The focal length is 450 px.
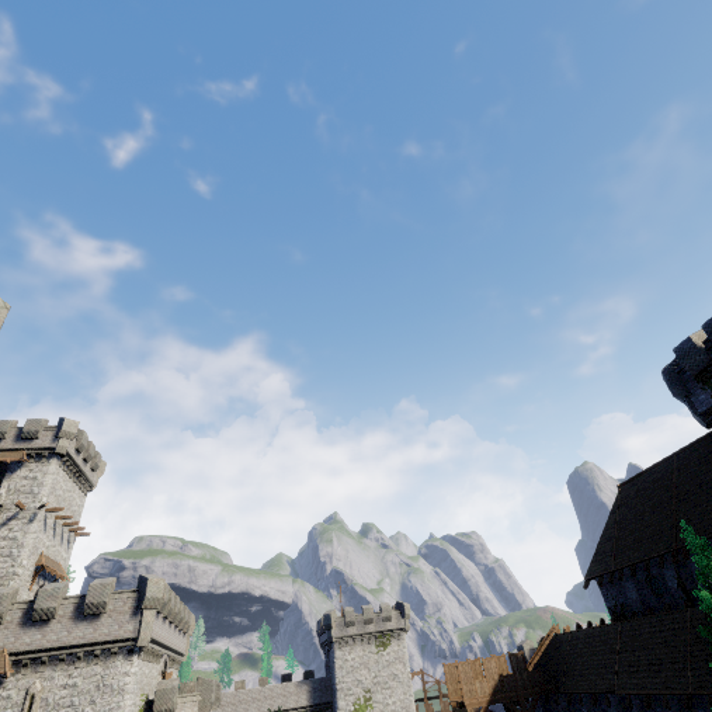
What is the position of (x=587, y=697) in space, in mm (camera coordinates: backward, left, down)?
(-29941, -14905, 21515)

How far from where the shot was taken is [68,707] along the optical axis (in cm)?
3012

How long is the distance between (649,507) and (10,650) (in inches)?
1650

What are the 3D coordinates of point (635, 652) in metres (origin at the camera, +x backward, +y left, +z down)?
(-26.70, -16.20, 16.85)

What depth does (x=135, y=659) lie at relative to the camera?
105 ft

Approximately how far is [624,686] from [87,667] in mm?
32683

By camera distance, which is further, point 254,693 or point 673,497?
point 254,693

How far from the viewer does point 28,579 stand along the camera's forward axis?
39.5m

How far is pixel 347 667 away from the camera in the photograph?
6061 cm

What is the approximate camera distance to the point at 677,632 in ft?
79.7

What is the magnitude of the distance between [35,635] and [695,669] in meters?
38.2

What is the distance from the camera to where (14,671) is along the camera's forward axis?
100 ft

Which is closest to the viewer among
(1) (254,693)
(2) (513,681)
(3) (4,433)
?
(2) (513,681)

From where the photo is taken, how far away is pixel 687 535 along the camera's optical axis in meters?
18.6

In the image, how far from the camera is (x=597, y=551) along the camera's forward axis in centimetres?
3356

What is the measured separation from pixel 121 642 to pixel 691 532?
112ft

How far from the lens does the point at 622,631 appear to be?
28499mm

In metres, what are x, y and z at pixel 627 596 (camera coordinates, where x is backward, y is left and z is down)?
(-30.34, -18.02, 15.63)

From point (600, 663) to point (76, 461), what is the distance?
4688 cm

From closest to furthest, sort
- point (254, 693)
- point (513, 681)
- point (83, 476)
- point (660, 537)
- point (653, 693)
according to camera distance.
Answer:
point (653, 693)
point (660, 537)
point (513, 681)
point (83, 476)
point (254, 693)

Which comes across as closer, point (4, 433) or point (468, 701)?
point (468, 701)

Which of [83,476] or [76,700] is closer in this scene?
[76,700]

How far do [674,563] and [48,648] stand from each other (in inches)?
1534
